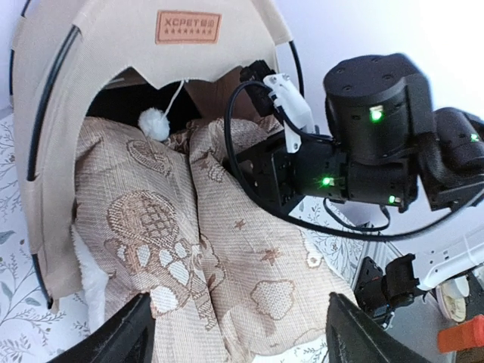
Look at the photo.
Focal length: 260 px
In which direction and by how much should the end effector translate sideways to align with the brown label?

Estimate: 4.8 cm left.

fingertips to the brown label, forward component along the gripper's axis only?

17.6 cm forward.

